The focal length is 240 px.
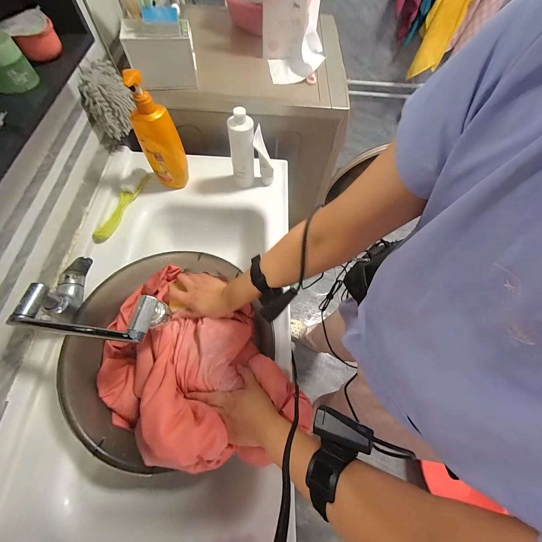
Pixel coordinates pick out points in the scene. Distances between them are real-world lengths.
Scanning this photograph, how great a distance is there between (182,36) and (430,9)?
166.6 cm

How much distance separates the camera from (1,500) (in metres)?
0.375

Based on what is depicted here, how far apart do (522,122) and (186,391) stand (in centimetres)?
51.2

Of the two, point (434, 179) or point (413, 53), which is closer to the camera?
point (434, 179)

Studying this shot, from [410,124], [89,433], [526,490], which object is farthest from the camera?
[89,433]

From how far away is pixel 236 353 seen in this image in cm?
46.4

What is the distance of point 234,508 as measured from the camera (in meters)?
0.423

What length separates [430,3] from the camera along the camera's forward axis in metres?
1.395

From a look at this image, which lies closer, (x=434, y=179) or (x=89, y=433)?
(x=434, y=179)

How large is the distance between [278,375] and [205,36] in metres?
1.019

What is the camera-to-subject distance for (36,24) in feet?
1.214

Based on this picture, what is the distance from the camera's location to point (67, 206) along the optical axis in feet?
1.766

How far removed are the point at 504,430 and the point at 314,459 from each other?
0.642 ft

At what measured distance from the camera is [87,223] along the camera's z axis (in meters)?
0.585

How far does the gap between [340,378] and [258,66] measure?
136.6 centimetres

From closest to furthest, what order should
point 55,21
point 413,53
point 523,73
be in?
point 523,73
point 55,21
point 413,53

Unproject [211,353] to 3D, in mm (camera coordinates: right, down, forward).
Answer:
(-113, 156, 450)

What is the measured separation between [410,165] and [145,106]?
0.527 metres

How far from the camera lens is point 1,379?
1.346 ft

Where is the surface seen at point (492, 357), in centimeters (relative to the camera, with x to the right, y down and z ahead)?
(17.1, 6.6, 18.4)

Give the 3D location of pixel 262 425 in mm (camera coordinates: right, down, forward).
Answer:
(-12, 223, 346)

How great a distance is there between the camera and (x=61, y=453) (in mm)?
431

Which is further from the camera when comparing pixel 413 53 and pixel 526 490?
pixel 413 53
